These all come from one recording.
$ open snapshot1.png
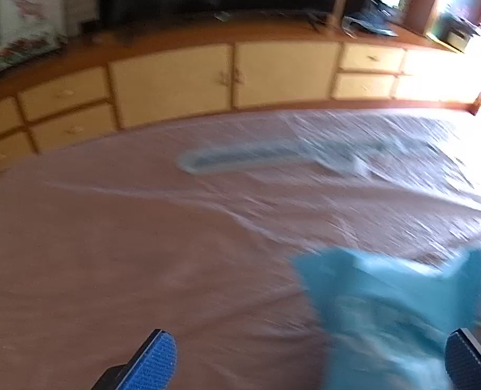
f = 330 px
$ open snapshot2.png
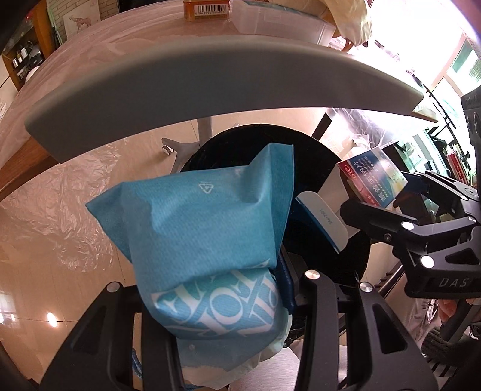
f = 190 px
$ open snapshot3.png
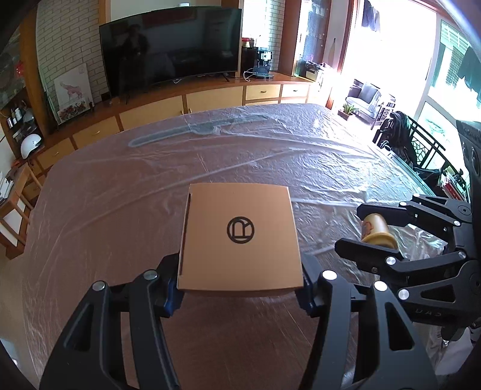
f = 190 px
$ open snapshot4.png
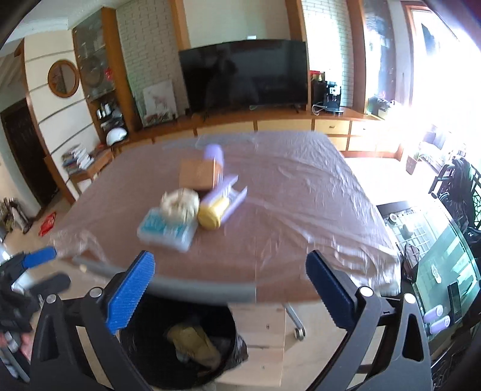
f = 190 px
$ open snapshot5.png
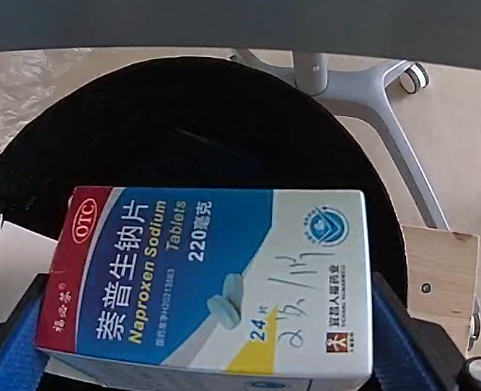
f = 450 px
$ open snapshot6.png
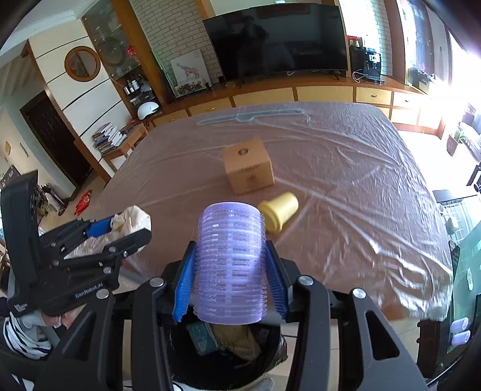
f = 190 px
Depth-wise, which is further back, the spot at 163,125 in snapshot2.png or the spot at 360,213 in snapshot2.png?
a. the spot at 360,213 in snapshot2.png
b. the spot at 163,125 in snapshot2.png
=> a.
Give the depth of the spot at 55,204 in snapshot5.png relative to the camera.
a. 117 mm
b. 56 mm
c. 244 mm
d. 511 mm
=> c.
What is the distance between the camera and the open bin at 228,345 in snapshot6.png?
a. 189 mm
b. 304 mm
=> b.
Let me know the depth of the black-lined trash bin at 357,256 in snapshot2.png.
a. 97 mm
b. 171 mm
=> b.
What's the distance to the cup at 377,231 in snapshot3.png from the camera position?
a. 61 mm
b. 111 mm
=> b.
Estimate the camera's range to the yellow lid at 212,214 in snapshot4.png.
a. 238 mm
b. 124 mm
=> a.
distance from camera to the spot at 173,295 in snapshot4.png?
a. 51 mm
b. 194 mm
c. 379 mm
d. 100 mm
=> b.
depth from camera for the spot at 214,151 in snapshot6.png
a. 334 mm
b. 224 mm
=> a.
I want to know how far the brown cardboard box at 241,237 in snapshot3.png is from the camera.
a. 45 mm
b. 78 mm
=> b.
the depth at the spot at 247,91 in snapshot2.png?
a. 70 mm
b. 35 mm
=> a.
